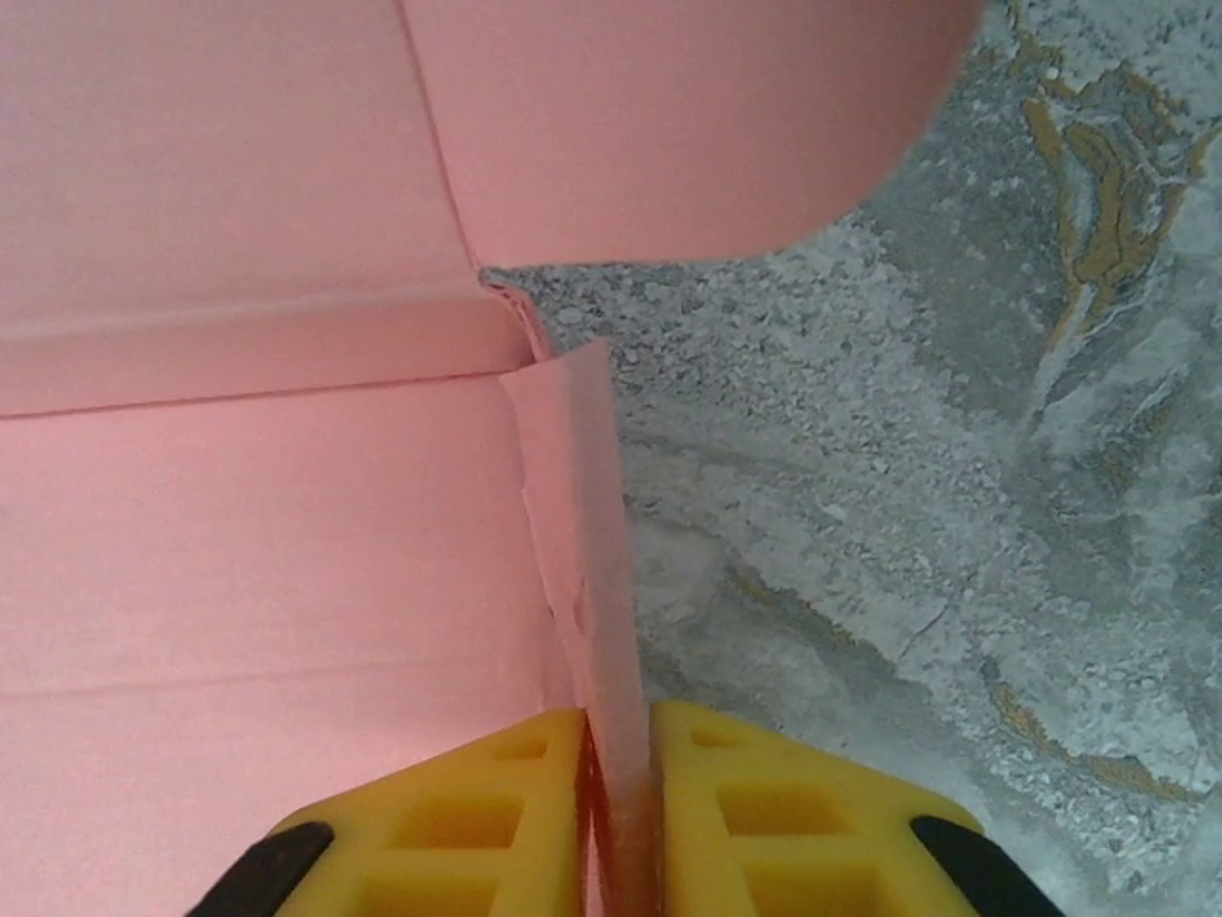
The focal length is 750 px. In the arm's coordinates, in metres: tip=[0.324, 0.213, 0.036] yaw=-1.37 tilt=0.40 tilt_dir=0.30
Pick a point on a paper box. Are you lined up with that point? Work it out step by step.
Paper box: pixel (316, 539)
Going straight down, the gripper lands at: (621, 741)
Offset right in the image ≈ -0.044 m
Offset up in the image ≈ 0.023 m
Image right, in the arm's axes = (cos(yaw), sin(yaw)) = (cos(-1.37), sin(-1.37)) = (0.199, -0.980)
Image up, in the arm's axes = (-sin(yaw), cos(yaw)) = (0.980, 0.199)
Move = offset right × image right + offset up × image up = -0.044 × (0.199, -0.980) + 0.023 × (0.980, 0.199) = (0.014, 0.048) m
Target = tip + move = (0.324, 0.213) + (0.014, 0.048) = (0.338, 0.261) m
Distance to move = √(0.014² + 0.048²) = 0.050 m
Lined up (within 0.02 m)? 0.050 ≥ 0.02, so no
